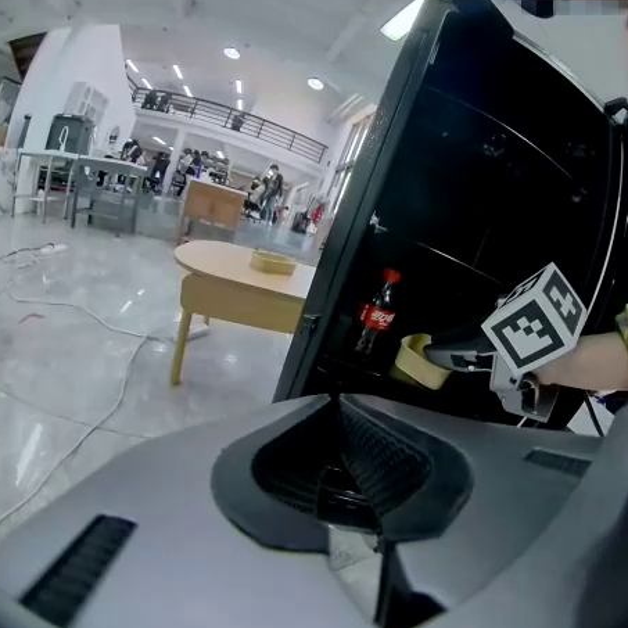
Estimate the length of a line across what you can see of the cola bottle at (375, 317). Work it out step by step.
Actual size ≈ 15.0 cm
Edges: (359, 354), (396, 271)
Apparent size = √((396 - 359)² + (354 - 271)²) = 91 px
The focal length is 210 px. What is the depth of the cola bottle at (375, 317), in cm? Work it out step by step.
Depth = focal length · actual size / apparent size = 210 · 15.0 / 91 = 34.6 cm
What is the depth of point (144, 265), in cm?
126.1
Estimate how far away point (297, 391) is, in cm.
25.3
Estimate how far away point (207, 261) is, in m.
0.567
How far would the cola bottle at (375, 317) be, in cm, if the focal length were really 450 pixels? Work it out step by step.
Depth = focal length · actual size / apparent size = 450 · 15.0 / 91 = 74.2 cm
